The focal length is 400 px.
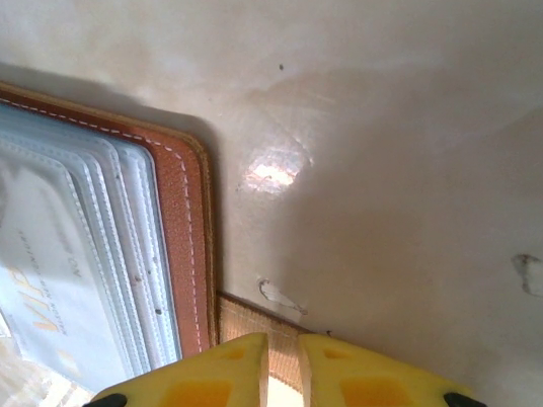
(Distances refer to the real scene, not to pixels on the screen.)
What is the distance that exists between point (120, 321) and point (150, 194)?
1.52 inches

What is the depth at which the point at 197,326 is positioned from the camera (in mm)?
99

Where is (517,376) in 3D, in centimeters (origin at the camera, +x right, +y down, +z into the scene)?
(4.5, 3.1, 7.0)

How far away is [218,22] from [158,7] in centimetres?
1.2

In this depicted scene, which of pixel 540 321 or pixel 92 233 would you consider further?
pixel 92 233

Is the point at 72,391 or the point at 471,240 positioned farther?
the point at 72,391

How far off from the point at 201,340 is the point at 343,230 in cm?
5.2

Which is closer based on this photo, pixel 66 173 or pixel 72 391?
pixel 66 173

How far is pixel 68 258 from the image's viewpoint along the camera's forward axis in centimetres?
9.2

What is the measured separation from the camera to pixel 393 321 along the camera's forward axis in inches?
3.04

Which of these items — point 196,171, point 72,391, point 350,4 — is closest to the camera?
point 350,4

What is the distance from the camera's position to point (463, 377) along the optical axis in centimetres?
7.6

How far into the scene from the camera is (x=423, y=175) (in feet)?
0.196

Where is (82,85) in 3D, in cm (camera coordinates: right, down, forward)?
(-3.9, -2.5, 8.3)

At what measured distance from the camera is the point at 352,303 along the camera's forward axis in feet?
0.261

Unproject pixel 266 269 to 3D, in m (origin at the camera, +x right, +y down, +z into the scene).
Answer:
(-0.001, 0.014, 0.086)

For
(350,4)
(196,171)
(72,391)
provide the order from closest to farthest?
(350,4) → (196,171) → (72,391)

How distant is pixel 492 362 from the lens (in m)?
0.071

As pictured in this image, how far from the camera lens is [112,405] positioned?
0.061 m

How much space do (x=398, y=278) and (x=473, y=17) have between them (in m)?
0.044

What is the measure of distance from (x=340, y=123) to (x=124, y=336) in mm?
78

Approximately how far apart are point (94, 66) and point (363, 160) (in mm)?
56

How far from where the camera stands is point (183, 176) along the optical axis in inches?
3.03
